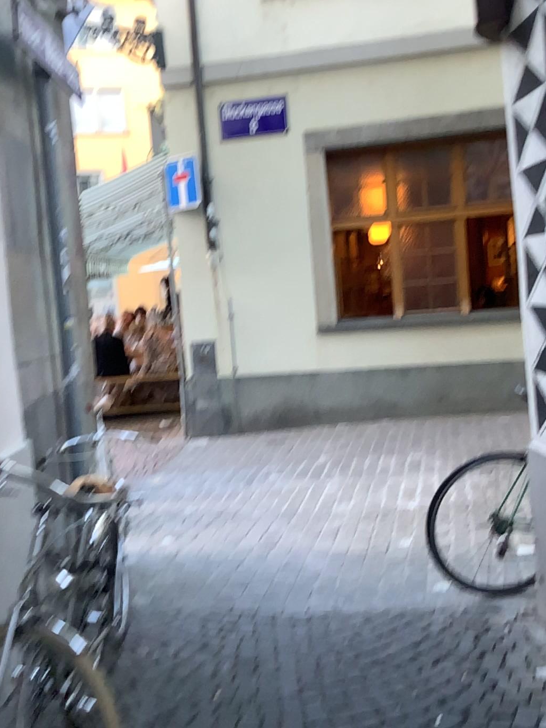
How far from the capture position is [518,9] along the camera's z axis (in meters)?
3.11

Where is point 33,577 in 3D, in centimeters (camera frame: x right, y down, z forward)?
(-55, 49, 195)

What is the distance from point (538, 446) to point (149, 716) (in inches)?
67.2

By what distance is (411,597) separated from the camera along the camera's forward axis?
3988 millimetres

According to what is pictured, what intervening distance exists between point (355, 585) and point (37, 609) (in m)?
2.54

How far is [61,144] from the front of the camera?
14.8 feet

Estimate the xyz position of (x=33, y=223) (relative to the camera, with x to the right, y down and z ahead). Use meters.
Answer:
(-1.18, -0.69, 4.11)

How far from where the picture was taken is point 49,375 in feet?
13.8

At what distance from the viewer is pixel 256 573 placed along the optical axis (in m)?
4.53

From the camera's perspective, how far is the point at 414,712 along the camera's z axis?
2841mm

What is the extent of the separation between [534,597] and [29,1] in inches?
146

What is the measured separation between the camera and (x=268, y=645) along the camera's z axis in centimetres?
353

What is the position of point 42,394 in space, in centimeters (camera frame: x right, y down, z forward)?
(-111, 15, 404)

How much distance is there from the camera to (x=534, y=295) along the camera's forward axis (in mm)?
3148

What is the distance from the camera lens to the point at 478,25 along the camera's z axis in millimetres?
3242
